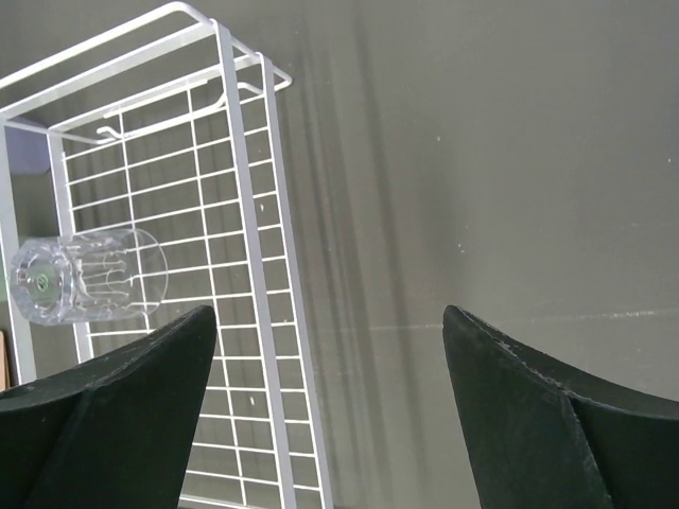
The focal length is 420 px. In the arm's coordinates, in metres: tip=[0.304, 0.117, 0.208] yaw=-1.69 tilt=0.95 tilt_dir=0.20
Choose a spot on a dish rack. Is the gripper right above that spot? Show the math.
Dish rack: at (173, 156)
Spot straight below the gripper: (433, 285)
Error right in the picture ≈ -0.263 m
Error up in the picture ≈ 0.126 m
Picture right, in the arm's axes = (cos(yaw), sin(yaw)) = (cos(-1.69), sin(-1.69)) = (-0.119, -0.993)
Picture up, in the arm's axes = (-sin(yaw), cos(yaw)) = (0.993, -0.119)
Move = error right × picture right + error up × picture up = -0.263 × (-0.119, -0.993) + 0.126 × (0.993, -0.119) = (0.156, 0.246) m
Goal = tip + move = (0.304, 0.117) + (0.156, 0.246) = (0.460, 0.363) m
Distance to move = √(0.156² + 0.246²) = 0.291 m
Lined up (within 0.02 m)? 0.291 ≥ 0.02, so no
